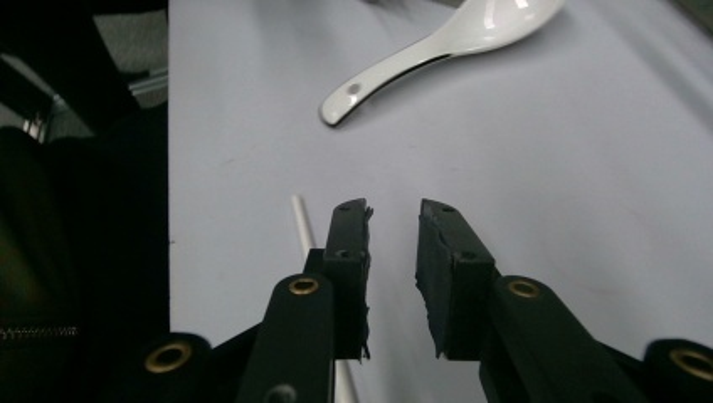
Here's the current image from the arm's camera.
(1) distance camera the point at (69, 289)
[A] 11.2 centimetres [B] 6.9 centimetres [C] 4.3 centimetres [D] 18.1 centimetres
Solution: D
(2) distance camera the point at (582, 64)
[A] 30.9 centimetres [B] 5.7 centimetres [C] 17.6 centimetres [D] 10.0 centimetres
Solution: C
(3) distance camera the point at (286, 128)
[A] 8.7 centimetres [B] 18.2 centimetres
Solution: B
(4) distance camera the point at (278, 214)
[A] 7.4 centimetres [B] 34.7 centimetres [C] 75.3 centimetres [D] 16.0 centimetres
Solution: D
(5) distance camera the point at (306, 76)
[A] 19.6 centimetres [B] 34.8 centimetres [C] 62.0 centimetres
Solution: A
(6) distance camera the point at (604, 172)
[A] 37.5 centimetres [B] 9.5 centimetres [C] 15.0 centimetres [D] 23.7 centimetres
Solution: C
